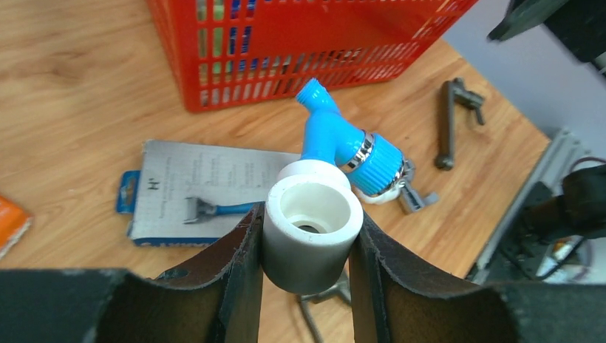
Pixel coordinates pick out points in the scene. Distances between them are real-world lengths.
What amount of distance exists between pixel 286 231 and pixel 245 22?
10.40 inches

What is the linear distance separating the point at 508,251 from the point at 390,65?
13.63 inches

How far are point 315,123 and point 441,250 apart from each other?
1.170 feet

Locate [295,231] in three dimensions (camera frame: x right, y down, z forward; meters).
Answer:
(-0.002, 0.020, 0.104)

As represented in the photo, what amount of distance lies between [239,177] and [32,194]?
21.1 cm

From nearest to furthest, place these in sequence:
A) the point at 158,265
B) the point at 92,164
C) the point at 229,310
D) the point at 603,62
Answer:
the point at 229,310 → the point at 603,62 → the point at 158,265 → the point at 92,164

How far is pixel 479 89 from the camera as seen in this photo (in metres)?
0.66

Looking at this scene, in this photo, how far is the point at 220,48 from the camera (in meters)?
0.33

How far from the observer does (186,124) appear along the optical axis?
425 mm

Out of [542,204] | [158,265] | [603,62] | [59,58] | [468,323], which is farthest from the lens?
[542,204]

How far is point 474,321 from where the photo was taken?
4.0 cm

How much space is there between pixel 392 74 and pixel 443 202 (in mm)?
237

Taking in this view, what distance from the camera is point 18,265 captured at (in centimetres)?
30.6

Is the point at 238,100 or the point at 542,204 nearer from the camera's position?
the point at 238,100

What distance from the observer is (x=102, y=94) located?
0.41 meters

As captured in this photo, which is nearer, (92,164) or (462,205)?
(92,164)

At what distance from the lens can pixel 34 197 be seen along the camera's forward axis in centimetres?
33.5

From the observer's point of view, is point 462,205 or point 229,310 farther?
point 462,205

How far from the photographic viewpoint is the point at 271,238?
110 mm

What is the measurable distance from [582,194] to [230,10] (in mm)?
497

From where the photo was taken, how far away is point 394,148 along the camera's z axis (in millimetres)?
209

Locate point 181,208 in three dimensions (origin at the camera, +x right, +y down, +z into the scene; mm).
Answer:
(-129, 40, 342)

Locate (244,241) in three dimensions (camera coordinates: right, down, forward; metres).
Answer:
(-0.018, 0.021, 0.099)
